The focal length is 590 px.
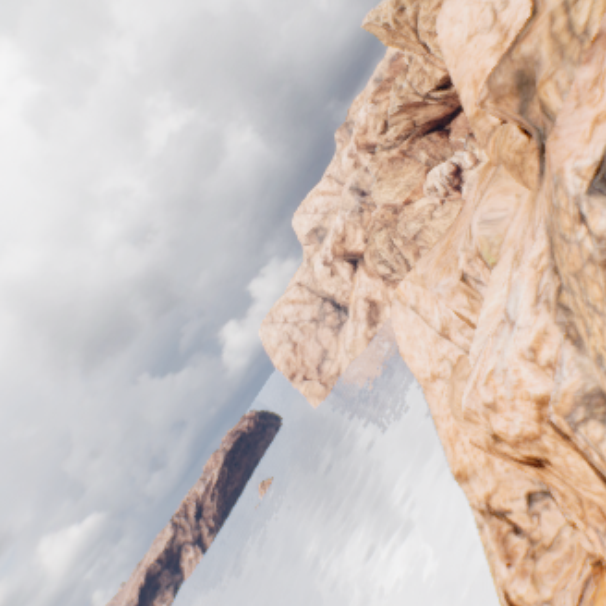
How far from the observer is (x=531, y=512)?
41343 millimetres

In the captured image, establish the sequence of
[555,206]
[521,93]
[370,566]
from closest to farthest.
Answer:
1. [555,206]
2. [521,93]
3. [370,566]

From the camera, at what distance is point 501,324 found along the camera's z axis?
16173mm

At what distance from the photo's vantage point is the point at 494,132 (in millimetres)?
29174

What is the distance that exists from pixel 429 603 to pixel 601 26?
55.6 meters

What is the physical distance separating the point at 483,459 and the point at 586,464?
29.2m

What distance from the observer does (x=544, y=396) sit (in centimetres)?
1532

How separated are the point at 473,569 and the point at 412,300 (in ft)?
83.4

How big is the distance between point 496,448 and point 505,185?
14.1m

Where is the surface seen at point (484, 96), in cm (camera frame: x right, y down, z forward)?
(837, -944, 2558)

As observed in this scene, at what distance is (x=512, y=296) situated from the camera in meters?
15.8

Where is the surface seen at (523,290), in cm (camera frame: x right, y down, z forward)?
(575, -43, 1526)

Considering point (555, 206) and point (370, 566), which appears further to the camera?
point (370, 566)

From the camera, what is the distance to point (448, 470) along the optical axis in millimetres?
69249

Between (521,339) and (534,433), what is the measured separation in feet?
9.48

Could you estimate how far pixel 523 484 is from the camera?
4104cm

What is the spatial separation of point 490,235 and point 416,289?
14.1 m

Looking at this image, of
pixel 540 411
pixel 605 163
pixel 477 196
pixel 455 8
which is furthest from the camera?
pixel 455 8

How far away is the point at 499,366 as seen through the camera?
629 inches

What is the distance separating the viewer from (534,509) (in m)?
40.9

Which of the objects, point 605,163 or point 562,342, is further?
point 562,342

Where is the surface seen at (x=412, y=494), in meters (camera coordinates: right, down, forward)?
(13.48, 21.94, 74.42)

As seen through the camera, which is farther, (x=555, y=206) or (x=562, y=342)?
(x=562, y=342)
